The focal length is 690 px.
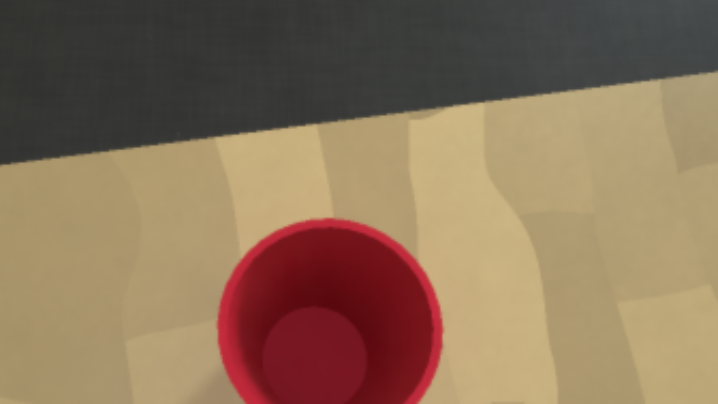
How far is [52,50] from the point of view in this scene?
12.60 inches

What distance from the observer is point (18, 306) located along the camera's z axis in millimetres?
275

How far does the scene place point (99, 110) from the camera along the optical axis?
312mm

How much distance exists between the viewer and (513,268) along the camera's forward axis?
12.19 inches

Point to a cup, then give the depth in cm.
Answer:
(330, 330), 28.5 cm

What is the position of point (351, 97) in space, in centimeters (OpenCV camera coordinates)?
(-0.4, -4.9, 33.1)

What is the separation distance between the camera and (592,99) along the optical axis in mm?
345

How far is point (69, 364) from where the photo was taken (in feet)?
0.885

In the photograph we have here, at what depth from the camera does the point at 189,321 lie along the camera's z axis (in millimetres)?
283

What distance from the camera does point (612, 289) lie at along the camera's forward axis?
31.2cm
